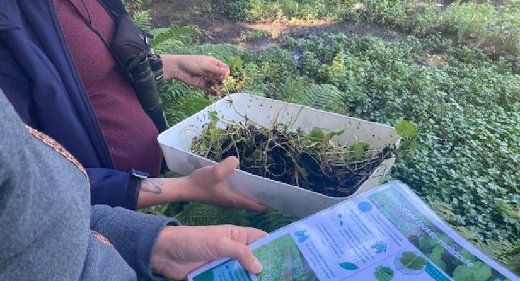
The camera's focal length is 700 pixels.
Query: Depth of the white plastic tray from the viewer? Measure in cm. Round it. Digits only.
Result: 132
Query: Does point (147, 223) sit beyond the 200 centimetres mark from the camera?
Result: nope
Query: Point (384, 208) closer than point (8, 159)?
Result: nope
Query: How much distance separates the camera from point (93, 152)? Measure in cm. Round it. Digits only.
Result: 121
